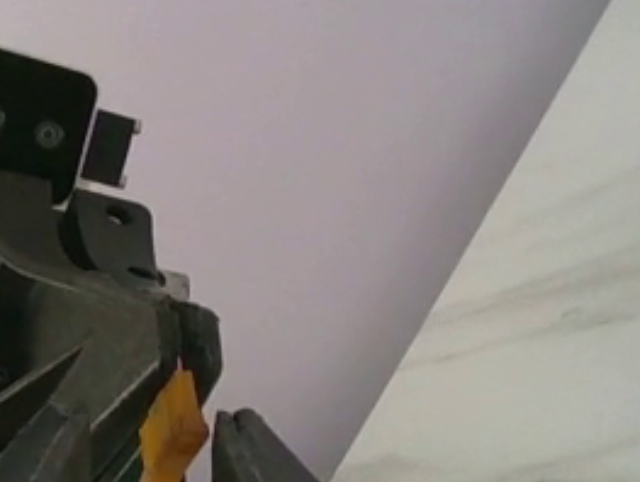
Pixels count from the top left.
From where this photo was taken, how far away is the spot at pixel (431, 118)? 75.0 cm.
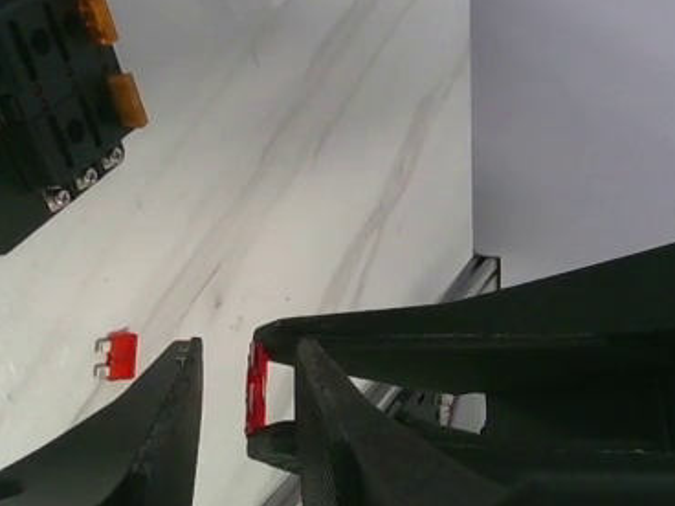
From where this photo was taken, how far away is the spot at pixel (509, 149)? 70.9 cm.
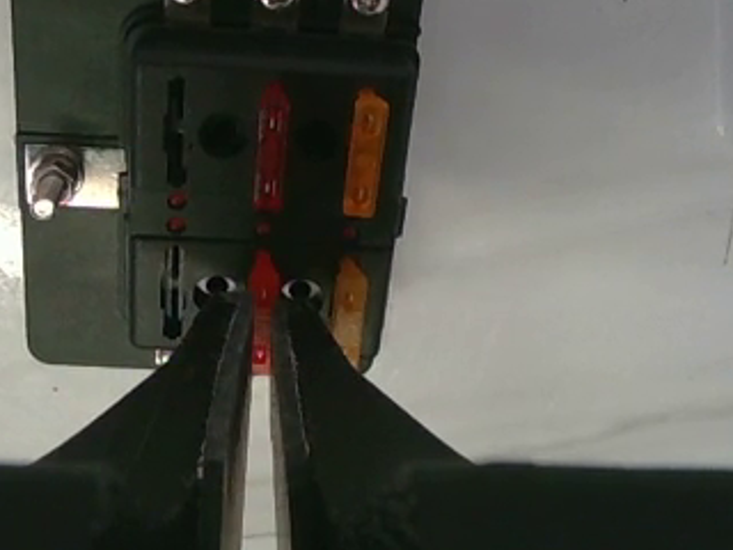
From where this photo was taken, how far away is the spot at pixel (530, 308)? 18.9 cm.
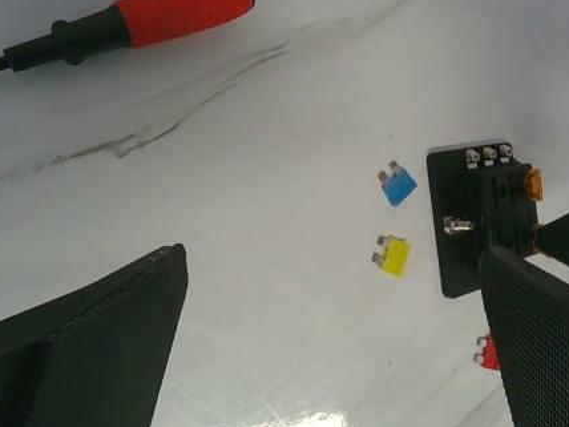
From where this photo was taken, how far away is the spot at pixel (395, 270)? 27.7 cm.
